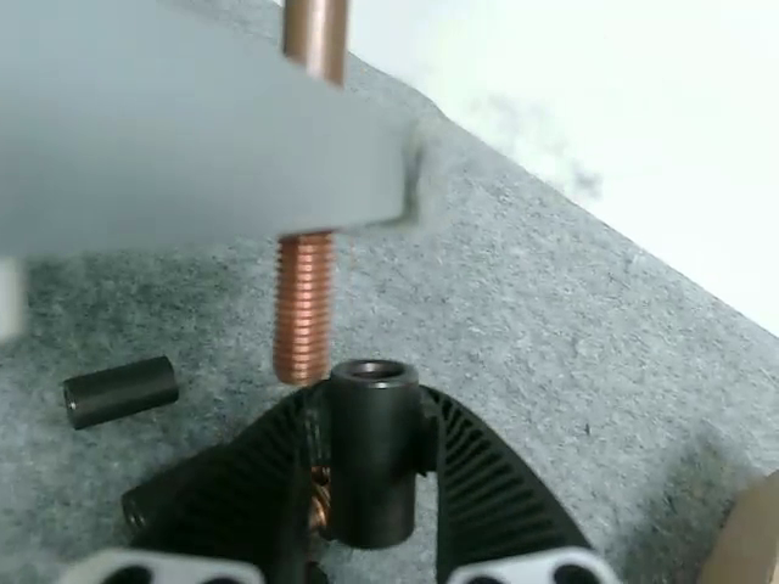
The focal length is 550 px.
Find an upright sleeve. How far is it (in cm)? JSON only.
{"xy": [371, 444], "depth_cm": 10.9}
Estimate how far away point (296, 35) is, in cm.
8.1
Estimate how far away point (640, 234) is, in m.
0.421
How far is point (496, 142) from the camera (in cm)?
46.5
